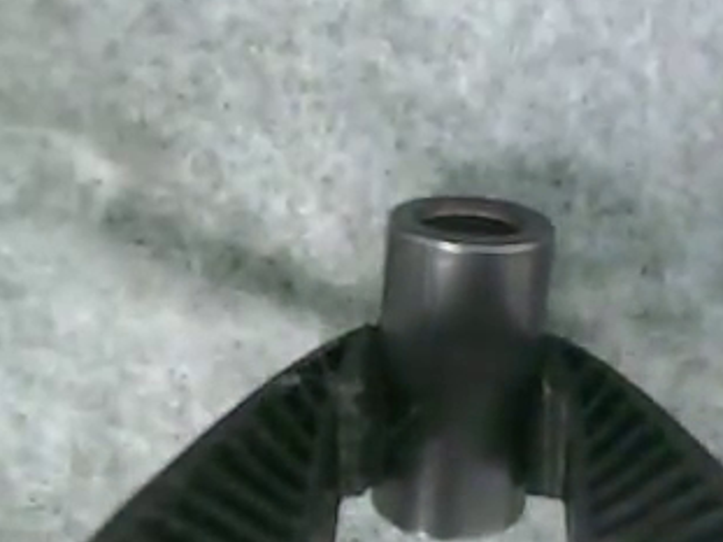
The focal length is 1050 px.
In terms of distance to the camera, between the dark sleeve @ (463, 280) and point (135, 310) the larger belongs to point (135, 310).
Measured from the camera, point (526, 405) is 118 millimeters away.
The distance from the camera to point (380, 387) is 119 millimeters.
